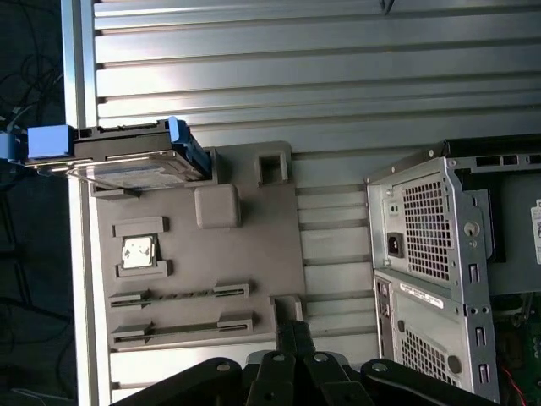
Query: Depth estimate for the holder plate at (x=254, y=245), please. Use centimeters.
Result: 36.8
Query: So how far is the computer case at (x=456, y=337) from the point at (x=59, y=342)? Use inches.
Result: 53.4
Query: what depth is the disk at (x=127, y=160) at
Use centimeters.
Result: 22.6
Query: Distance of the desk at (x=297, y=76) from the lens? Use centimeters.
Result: 38.4
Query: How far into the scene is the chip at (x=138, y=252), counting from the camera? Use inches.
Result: 14.0
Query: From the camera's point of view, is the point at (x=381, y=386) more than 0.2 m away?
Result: no
